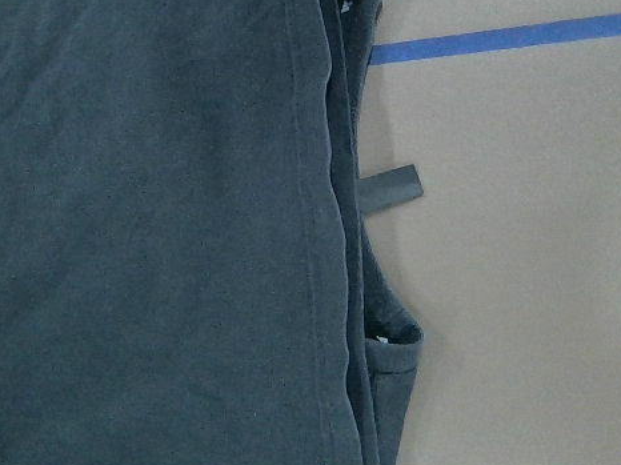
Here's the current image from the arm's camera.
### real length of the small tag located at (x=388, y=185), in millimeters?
31 millimeters

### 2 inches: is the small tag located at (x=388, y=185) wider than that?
no

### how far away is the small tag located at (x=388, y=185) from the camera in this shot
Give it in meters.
0.309 meters

